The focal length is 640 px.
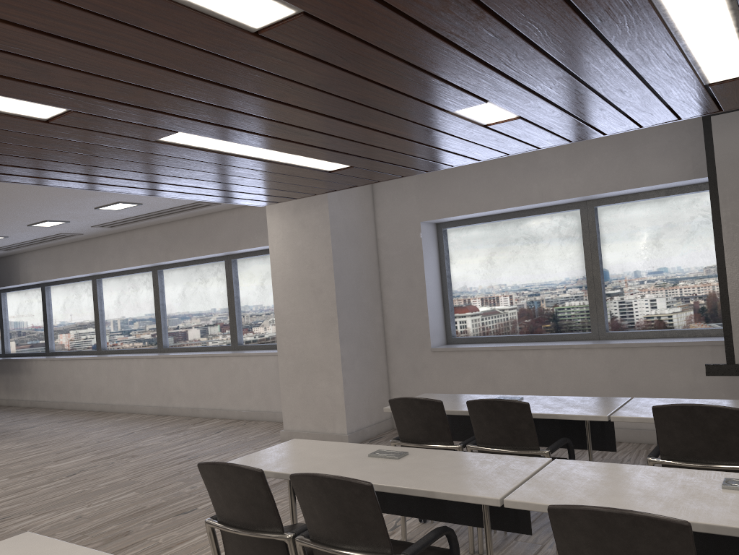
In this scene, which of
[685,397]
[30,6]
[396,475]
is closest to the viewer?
[30,6]

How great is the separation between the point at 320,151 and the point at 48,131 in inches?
59.1

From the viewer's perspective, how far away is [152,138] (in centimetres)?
330

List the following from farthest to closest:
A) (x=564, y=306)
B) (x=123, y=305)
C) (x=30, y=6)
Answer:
(x=123, y=305) > (x=564, y=306) > (x=30, y=6)

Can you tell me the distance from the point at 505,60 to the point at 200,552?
3.49m

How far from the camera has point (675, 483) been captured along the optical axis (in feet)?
7.71

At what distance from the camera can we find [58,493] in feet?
19.3

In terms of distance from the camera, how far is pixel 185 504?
5.22 metres

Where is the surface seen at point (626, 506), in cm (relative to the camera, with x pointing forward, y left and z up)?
(215, -87, -77)

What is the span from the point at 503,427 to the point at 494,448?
0.15m

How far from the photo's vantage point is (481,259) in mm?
7253

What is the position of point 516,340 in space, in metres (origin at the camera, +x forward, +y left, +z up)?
(6.99, -1.60, -0.69)

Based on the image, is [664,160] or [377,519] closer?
[377,519]

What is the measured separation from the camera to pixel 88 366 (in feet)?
36.2

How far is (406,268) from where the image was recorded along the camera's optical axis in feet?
24.0

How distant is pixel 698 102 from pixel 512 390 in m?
3.79

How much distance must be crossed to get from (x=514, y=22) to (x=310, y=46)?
718 millimetres

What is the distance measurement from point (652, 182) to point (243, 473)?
15.7 feet

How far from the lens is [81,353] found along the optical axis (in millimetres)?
11789

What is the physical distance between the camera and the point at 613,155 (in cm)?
600

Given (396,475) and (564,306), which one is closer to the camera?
(396,475)

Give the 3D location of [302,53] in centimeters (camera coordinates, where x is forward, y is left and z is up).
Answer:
(236, 25, 83)

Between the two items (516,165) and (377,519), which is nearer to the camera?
(377,519)
